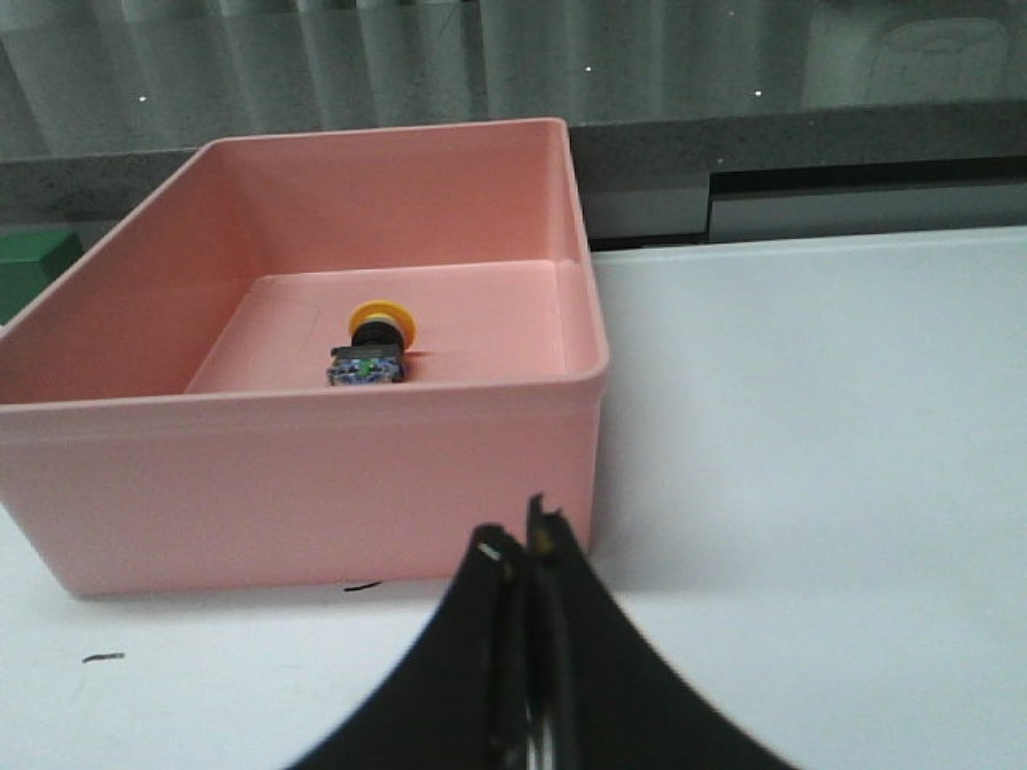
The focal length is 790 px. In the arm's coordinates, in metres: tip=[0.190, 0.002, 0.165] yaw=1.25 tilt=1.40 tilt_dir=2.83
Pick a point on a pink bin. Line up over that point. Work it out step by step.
Pink bin: at (183, 449)
Spot straight below the gripper: below the picture
Gap right in the picture ≈ -0.125 m
Gap up in the picture ≈ 0.144 m
Picture right, in the arm's axes = (cos(yaw), sin(yaw)) = (cos(1.25), sin(1.25)) = (0.315, 0.949)
Picture up, in the arm's axes = (-sin(yaw), cos(yaw)) = (-0.949, 0.315)
Move = gap right * picture right + gap up * picture up = -0.125 * (0.315, 0.949) + 0.144 * (-0.949, 0.315) = (-0.176, -0.073) m
New position = tip + move = (0.190, 0.002) + (-0.176, -0.073) = (0.014, -0.071) m
Length of the move = sqrt((-0.176)^2 + (-0.073)^2) = 0.191 m
Lined up already (within 0.02 m)? 0.191 >= 0.02, so no
